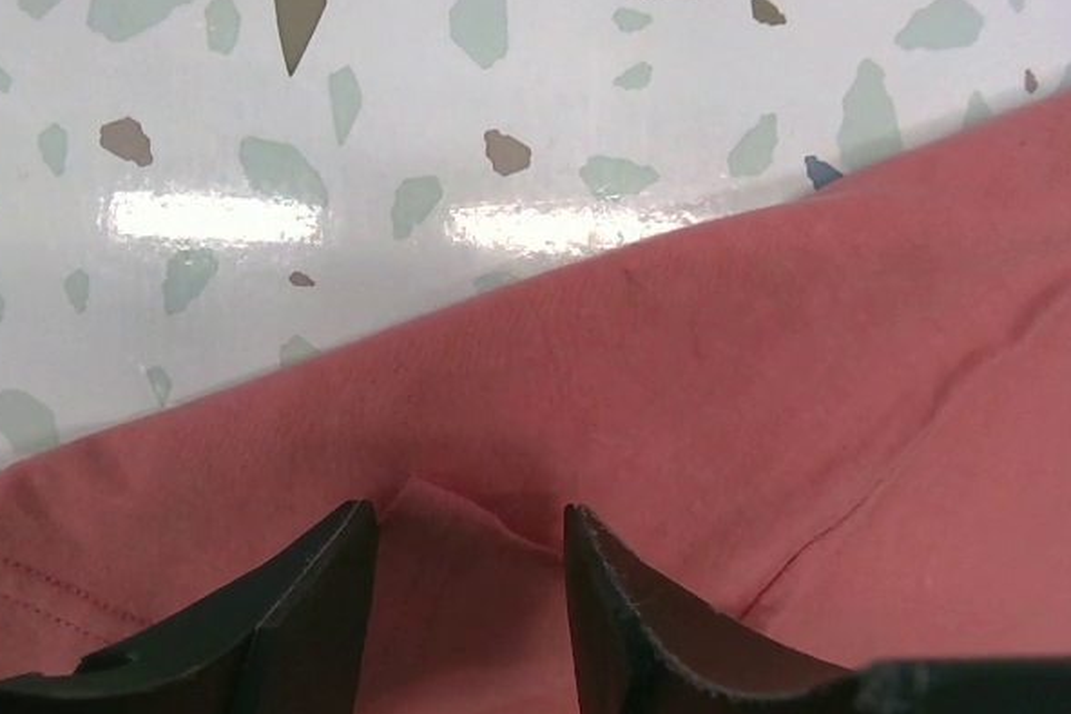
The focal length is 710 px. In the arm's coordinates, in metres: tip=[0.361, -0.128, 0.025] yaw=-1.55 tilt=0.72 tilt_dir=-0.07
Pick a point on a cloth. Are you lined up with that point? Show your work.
Cloth: at (810, 399)
Going straight down, the gripper lands at: (465, 504)
Offset right in the picture ~ 0.081 m
Offset up in the picture ~ 0.023 m
Picture right, in the arm's axes = (cos(yaw), sin(yaw)) = (cos(-1.55), sin(-1.55)) = (0.021, -1.000)
Picture up, in the arm's axes = (-sin(yaw), cos(yaw)) = (1.000, 0.021)
Move = offset right * picture right + offset up * picture up = 0.081 * (0.021, -1.000) + 0.023 * (1.000, 0.021) = (0.025, -0.081) m
Goal = tip + move = (0.361, -0.128) + (0.025, -0.081) = (0.386, -0.209) m
Length of the move = sqrt(0.025**2 + (-0.081)**2) = 0.085 m
Lined up (within 0.02 m)? 0.085 >= 0.02, so no
